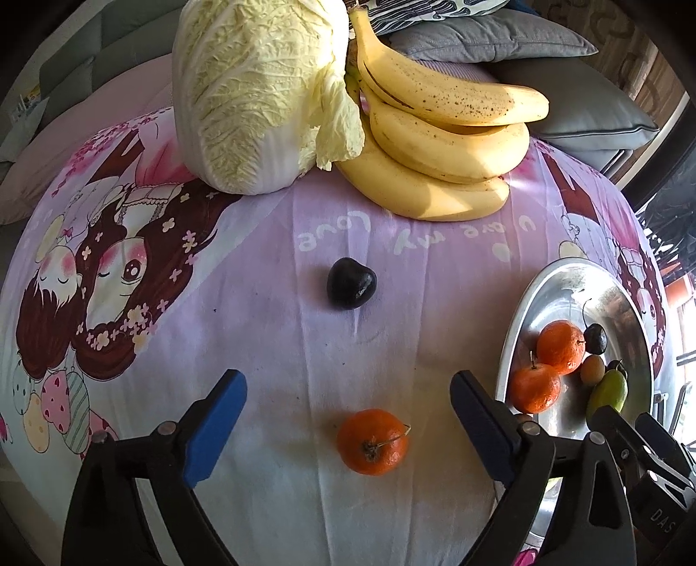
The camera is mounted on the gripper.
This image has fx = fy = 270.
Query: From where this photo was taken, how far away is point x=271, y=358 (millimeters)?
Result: 152mm.
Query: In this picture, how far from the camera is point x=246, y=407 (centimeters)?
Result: 14.1cm.
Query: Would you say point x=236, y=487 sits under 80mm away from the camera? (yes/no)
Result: No.
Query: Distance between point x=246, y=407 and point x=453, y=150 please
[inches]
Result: 8.3in.
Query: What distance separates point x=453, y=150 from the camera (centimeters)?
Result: 15.0cm.
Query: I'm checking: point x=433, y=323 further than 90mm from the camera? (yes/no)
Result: Yes.
